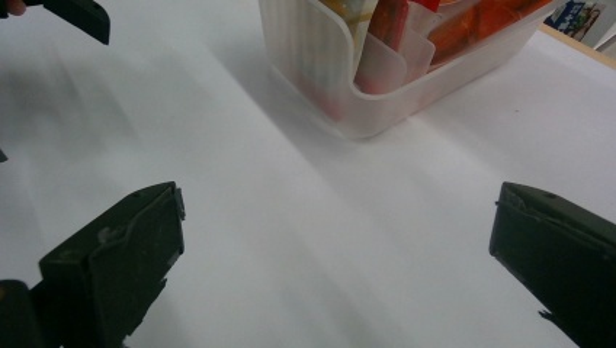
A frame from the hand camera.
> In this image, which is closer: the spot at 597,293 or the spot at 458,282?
the spot at 597,293
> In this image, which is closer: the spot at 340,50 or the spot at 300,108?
the spot at 340,50
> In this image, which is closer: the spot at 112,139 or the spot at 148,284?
the spot at 148,284
